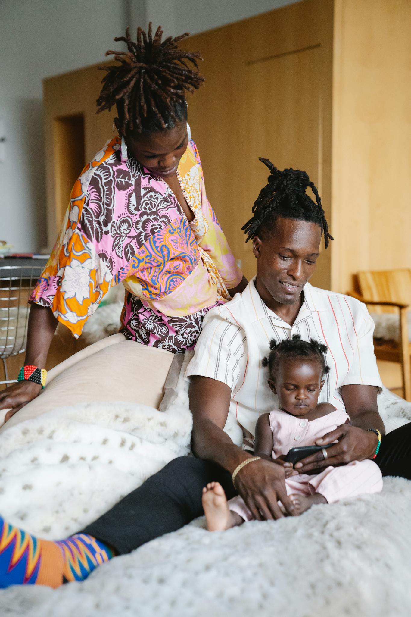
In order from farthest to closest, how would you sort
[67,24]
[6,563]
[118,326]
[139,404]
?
[67,24], [118,326], [139,404], [6,563]

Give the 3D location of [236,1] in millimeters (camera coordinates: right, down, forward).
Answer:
(270, -2669, 4758)

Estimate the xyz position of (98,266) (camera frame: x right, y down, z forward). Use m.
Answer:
(-0.28, -0.11, 1.42)

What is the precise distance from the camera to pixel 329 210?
3.55 meters

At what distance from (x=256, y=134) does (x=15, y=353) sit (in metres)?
2.35

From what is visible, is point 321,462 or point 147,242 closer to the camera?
point 321,462

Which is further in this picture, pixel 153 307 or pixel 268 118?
pixel 268 118

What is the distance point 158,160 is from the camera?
140 cm

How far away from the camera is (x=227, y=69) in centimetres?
405

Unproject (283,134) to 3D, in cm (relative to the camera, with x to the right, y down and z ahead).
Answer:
(54, -121, 379)

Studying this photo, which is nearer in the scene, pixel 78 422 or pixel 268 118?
pixel 78 422

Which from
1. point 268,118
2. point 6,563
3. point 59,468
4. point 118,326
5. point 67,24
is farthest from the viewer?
point 67,24

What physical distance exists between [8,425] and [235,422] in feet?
1.96

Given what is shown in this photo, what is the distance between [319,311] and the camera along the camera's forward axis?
1.54 metres

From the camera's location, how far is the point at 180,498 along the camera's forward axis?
118 cm

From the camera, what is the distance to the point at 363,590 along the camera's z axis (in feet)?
2.79

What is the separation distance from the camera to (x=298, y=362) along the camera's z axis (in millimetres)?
1376

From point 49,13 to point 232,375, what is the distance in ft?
19.2

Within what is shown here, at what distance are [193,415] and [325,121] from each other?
2.72 meters

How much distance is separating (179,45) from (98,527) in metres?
4.16

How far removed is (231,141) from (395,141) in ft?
3.87

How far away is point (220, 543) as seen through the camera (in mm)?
1020

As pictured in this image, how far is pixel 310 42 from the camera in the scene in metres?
3.54
